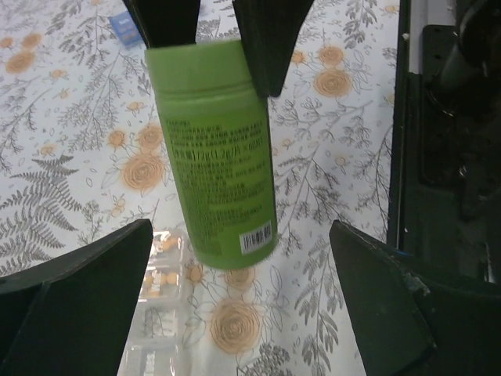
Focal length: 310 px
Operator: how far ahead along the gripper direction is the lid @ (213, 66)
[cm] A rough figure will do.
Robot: The lid @ (213, 66): 2 cm.
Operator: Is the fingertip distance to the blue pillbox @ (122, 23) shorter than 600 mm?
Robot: yes
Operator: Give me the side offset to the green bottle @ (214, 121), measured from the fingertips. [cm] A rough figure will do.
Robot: 1 cm left, approximately.
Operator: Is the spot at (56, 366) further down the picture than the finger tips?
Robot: Yes.
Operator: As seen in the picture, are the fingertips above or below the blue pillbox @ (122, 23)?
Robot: In the picture, the fingertips are below the blue pillbox @ (122, 23).
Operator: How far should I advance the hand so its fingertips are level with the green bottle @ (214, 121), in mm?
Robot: Roughly 15 mm ahead of the tips.
